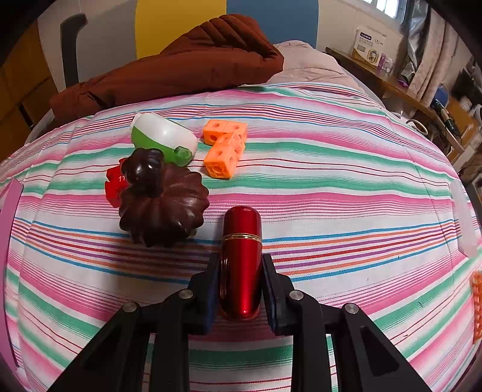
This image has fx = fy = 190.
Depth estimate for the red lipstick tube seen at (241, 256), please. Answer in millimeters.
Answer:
104mm
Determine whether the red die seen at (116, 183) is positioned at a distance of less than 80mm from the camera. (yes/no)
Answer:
No
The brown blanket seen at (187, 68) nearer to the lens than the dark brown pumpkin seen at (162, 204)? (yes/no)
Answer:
No
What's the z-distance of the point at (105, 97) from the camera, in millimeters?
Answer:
216mm
